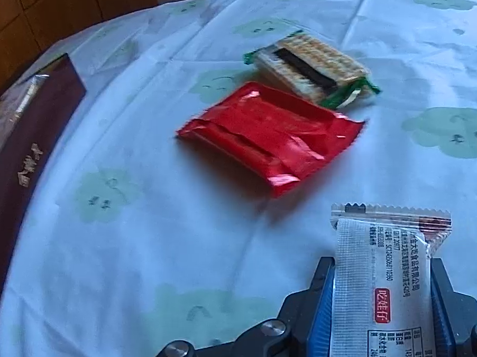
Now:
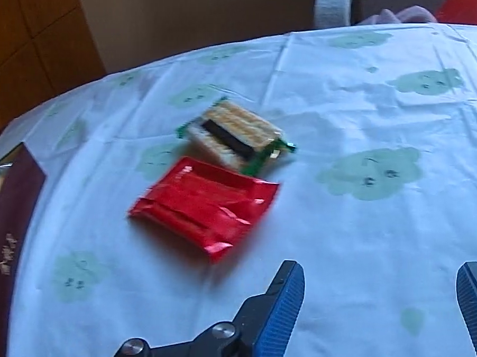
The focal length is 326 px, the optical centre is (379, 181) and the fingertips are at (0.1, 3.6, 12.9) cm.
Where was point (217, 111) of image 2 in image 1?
[292, 41]
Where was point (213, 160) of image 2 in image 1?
[286, 88]
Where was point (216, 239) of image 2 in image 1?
[282, 170]
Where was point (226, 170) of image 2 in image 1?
[301, 99]
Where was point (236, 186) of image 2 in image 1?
[312, 118]
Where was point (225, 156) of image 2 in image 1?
[301, 85]
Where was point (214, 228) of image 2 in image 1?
[282, 158]
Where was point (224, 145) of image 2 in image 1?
[300, 74]
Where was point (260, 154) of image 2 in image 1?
[341, 89]
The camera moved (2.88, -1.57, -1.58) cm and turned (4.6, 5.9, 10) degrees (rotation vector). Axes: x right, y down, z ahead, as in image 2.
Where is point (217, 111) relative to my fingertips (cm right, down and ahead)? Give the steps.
Same point in image 1: (292, 41)
Lens distortion: too large to triangulate
Estimated depth ≈ 24.1 cm
Right of the camera ≈ -13.4 cm
Down from the camera ≈ -5.8 cm
Offset = (right, down, depth) − fingertips = (-13.4, -5.8, 24.1) − (0.1, 3.6, 12.9) = (-13.5, -9.4, 11.2) cm
Between the fingers? no
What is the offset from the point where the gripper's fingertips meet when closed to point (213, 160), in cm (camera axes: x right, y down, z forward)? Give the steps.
Same point in image 1: (286, 88)
Lens distortion: too large to triangulate
Estimated depth ≈ 20.9 cm
Right of the camera ≈ -11.7 cm
Down from the camera ≈ -1.5 cm
Offset = (right, down, depth) − fingertips = (-11.7, -1.5, 20.9) − (0.1, 3.6, 12.9) = (-11.8, -5.1, 8.0) cm
Between the fingers? no
